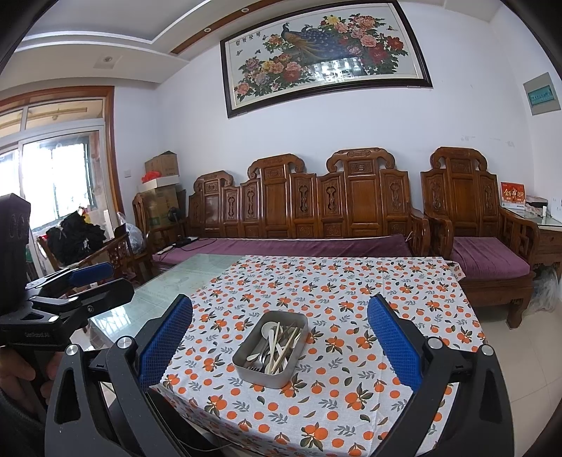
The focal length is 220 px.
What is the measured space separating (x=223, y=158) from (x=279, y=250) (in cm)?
113.7

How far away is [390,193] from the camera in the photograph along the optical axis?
1.38 metres

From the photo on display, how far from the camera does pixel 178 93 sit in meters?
1.96

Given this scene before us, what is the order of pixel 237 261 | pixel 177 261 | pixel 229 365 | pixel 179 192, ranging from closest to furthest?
pixel 229 365 < pixel 237 261 < pixel 177 261 < pixel 179 192

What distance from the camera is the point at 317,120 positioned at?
1.51 meters

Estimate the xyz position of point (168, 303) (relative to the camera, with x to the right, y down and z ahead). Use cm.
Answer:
(-44.1, 26.2, 74.7)

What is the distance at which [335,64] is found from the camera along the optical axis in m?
1.27

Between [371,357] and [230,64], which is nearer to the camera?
[371,357]

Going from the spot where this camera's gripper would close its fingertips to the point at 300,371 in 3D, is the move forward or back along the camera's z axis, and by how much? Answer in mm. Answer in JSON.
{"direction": "forward", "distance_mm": 277}

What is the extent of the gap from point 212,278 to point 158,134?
2376 mm

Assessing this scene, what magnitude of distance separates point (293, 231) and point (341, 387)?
141.7 centimetres

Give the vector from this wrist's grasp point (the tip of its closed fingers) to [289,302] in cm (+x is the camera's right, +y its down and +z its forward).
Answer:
(3.0, 17.6, 55.1)

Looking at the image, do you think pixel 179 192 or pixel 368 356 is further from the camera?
pixel 179 192

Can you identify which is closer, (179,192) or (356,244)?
(356,244)

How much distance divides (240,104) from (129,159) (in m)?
1.45

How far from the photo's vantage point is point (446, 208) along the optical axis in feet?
3.92

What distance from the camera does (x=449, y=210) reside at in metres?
1.18

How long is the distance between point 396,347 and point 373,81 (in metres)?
1.79

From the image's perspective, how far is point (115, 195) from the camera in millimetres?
1855

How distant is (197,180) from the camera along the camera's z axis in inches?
83.56

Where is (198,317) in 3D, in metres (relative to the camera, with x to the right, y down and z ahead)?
(-0.271, 0.265, 0.648)

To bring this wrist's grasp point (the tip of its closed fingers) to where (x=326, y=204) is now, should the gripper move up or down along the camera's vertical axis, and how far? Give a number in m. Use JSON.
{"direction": "up", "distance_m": 0.284}

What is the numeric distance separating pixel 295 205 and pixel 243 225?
0.53 m

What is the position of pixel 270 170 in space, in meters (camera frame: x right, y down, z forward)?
(-0.078, -0.560, 1.762)

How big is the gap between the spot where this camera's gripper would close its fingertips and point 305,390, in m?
0.36

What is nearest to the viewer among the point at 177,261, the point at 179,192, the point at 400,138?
the point at 400,138

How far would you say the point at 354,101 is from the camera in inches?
53.01
